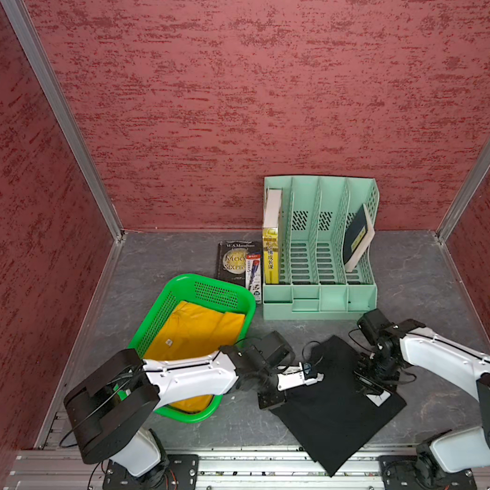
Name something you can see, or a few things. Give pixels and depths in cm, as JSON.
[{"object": "pencil box", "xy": [253, 263], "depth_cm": 109.4}, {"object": "yellow book", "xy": [271, 226], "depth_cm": 86.7}, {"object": "dark green notebook", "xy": [359, 232], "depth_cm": 102.8}, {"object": "black moon book", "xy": [232, 254], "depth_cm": 113.9}]
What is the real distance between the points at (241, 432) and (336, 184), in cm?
73.5
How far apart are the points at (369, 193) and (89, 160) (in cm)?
85.1
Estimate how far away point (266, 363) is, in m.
0.67
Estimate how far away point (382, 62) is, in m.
0.83
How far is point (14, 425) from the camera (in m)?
0.76
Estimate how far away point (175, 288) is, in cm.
97.2
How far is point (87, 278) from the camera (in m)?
1.08
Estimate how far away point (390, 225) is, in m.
1.26
